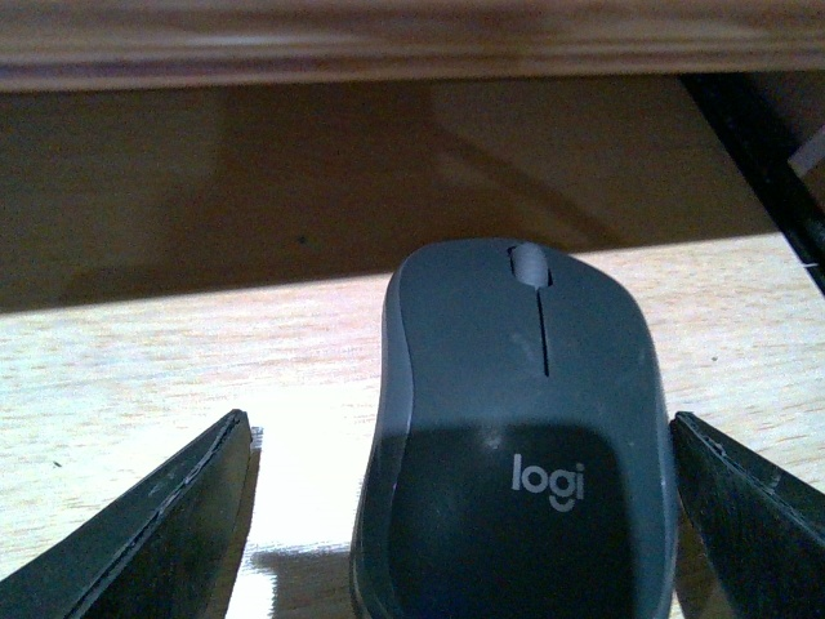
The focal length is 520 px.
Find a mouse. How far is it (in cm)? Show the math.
Pixel: (516, 440)
Edges: (375, 428), (668, 428)
Apparent size = 668 - 375 = 293 px
Physical size ~ 5.4 cm
Depth = focal length * physical size / apparent size = 520 * 5.4 / 293 = 9.6 cm
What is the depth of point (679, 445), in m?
0.098
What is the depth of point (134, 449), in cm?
10.4
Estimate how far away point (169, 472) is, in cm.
7.9
